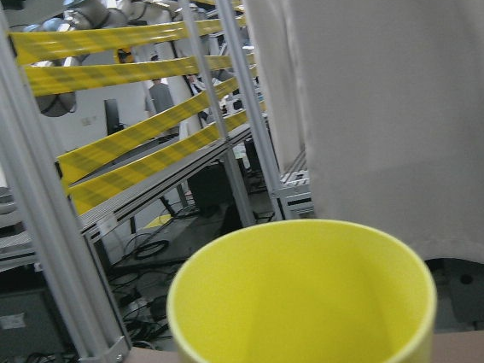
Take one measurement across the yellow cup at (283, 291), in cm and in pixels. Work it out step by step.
True size ≈ 6.9 cm
Edge pixels: (169, 291), (434, 291)
Apparent size = 434 - 169 = 265 px
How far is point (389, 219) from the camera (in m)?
0.905
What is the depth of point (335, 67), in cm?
85.4
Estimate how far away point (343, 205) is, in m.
0.917
